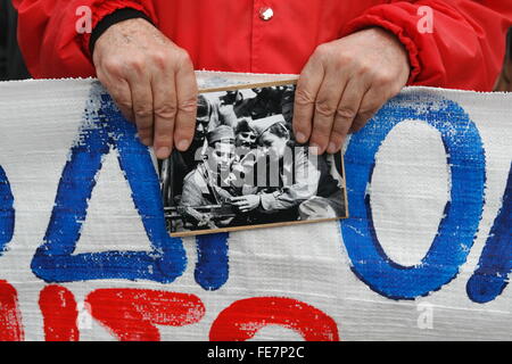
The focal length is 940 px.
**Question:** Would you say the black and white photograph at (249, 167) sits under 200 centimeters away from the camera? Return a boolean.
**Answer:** True

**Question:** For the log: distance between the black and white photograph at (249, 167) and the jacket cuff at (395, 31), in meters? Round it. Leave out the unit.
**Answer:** 0.19

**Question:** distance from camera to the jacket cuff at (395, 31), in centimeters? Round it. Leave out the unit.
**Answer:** 89

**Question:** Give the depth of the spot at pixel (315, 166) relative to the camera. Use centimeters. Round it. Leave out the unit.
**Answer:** 93

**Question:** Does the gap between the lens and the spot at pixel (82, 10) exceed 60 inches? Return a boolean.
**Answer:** False

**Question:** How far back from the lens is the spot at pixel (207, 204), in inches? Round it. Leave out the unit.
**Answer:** 37

